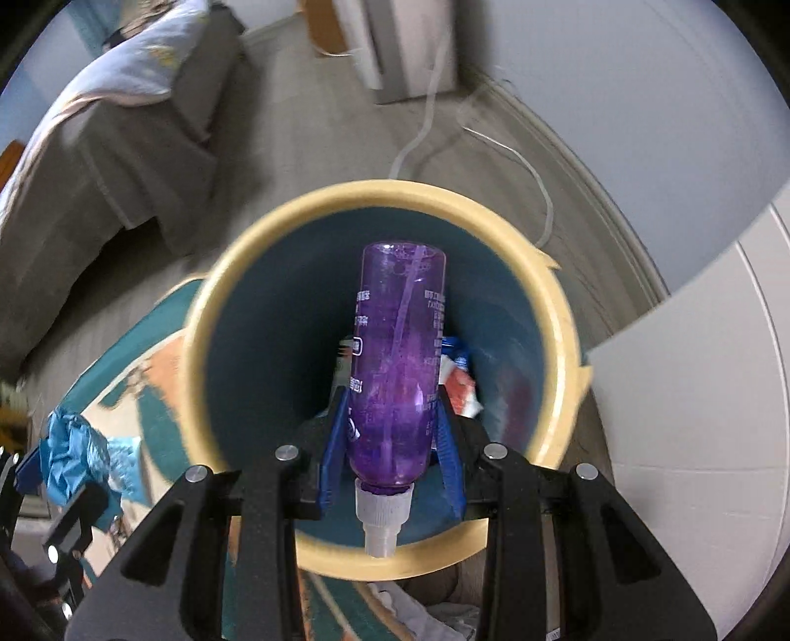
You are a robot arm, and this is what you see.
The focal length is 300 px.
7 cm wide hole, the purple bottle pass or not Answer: yes
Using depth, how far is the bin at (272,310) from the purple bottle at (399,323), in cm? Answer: 18.2 cm
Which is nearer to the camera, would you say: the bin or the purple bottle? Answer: the purple bottle
